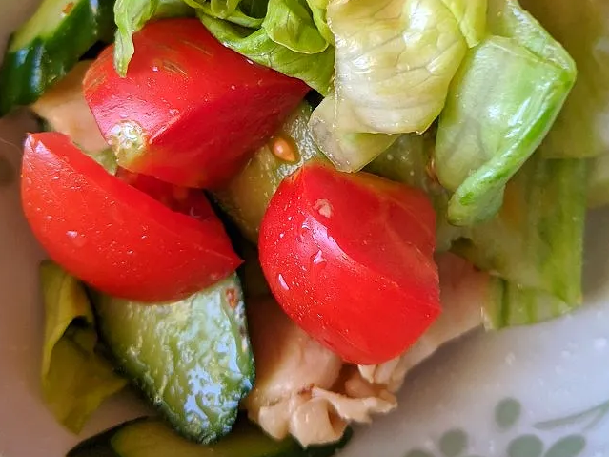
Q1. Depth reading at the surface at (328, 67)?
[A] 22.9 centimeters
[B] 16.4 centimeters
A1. A

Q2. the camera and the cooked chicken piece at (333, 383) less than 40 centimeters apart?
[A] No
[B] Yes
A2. B

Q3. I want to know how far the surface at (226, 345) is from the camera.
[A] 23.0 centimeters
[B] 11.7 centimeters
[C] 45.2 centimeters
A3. A

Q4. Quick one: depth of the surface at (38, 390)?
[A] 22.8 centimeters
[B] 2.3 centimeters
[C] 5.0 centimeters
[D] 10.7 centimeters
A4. A

